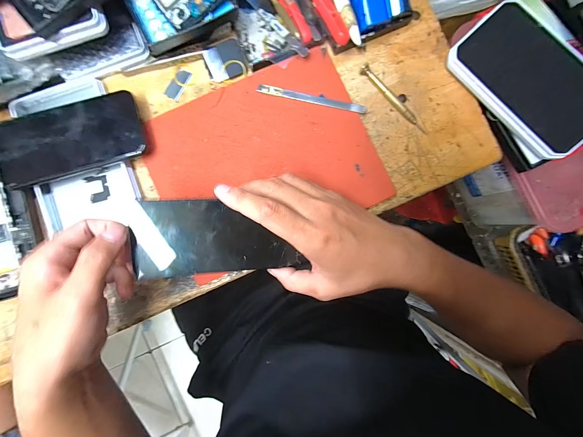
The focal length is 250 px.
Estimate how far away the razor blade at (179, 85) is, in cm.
30.7
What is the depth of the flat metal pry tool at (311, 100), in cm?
30.3
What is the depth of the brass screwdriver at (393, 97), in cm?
30.7
